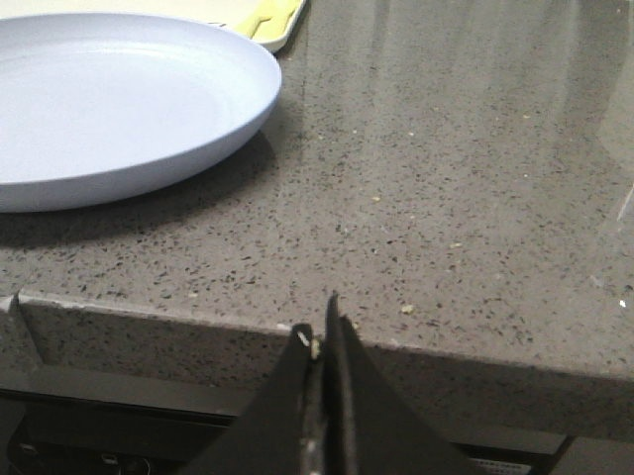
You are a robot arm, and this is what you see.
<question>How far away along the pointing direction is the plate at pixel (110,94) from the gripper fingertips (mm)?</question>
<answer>215 mm or so.</answer>
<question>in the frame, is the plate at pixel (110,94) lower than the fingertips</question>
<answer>No.</answer>
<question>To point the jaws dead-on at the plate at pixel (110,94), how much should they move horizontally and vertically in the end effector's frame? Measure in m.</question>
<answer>Shift 0.131 m to the left and 0.040 m up.</answer>
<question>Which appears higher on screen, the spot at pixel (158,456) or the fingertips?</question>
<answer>The fingertips are higher in the photo.</answer>
